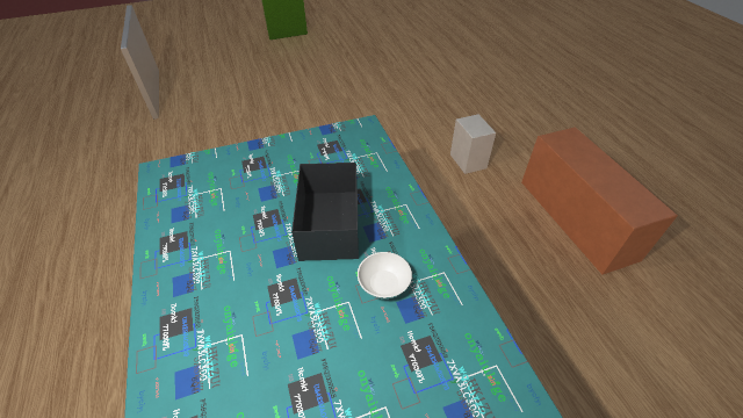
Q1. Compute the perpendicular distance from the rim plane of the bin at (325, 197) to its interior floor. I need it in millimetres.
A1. 108 millimetres

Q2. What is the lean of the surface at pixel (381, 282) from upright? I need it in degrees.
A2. 90°

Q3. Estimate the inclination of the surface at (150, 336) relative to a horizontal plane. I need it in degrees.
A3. 0°

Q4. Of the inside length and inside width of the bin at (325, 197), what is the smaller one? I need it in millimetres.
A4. 144 millimetres

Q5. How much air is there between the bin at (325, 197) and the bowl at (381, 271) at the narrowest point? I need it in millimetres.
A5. 31 millimetres

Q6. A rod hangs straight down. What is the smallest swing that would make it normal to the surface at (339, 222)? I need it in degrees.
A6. 0°

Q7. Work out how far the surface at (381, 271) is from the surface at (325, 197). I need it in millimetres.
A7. 290 millimetres

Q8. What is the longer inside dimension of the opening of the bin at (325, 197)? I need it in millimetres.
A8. 229 millimetres

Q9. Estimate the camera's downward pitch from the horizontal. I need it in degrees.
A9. 47°

